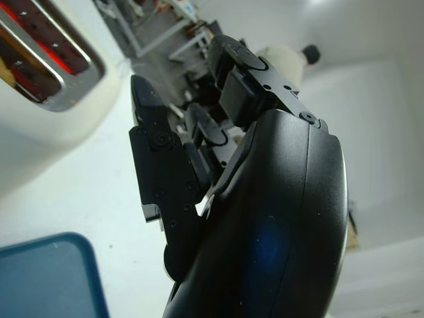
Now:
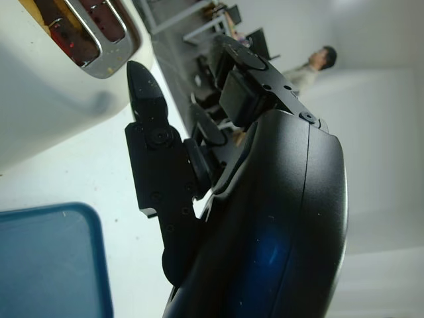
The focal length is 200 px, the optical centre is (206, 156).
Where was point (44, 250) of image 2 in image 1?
[38, 284]
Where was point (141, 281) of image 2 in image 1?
[144, 306]
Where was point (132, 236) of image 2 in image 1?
[130, 259]
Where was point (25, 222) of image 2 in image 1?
[16, 259]
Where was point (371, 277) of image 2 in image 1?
[387, 270]
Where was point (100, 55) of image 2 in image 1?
[61, 90]
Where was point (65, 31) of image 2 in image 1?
[28, 71]
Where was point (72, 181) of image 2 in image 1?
[62, 212]
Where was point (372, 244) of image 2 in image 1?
[383, 237]
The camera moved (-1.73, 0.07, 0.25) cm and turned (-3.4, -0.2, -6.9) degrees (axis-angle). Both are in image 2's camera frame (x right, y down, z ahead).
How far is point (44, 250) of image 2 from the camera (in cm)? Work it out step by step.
Match in image 1: (38, 284)
Lens distortion: too large to triangulate
Depth by eye ≈ 19.5 cm
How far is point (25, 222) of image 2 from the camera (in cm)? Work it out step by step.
Match in image 1: (16, 259)
Lens distortion: too large to triangulate
Depth by eye ≈ 18.6 cm
